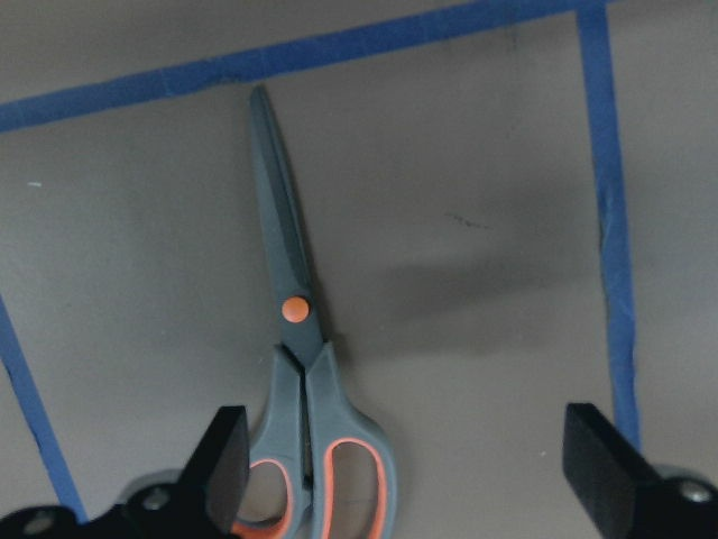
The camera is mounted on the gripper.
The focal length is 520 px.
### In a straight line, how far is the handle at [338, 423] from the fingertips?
4.5 cm

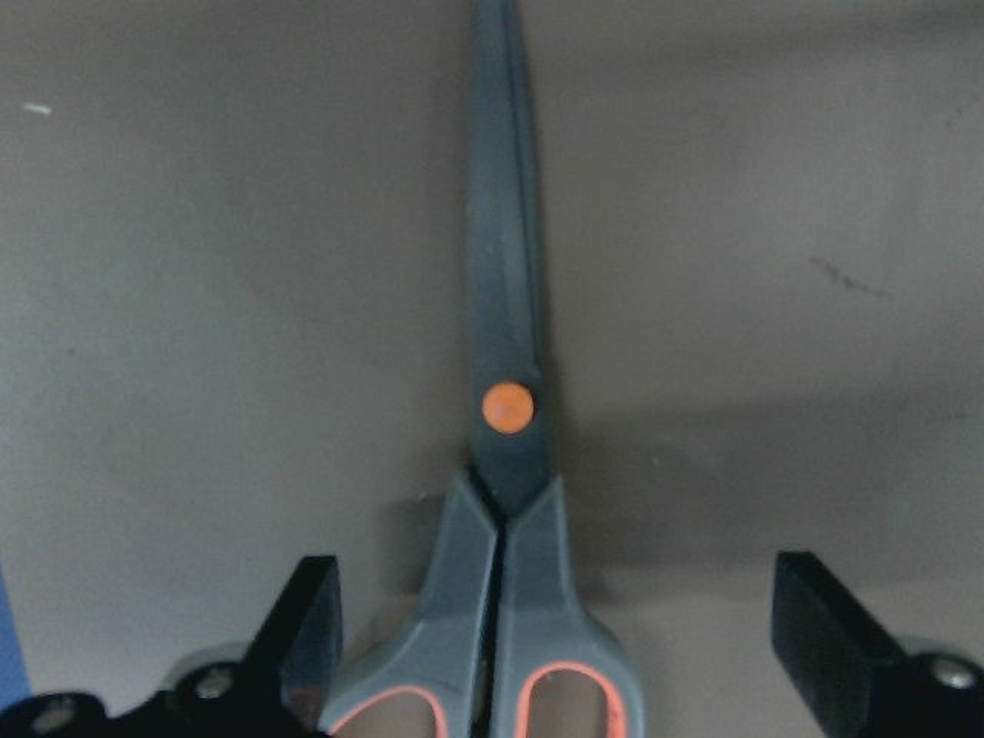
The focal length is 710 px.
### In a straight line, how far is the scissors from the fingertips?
2.0 cm

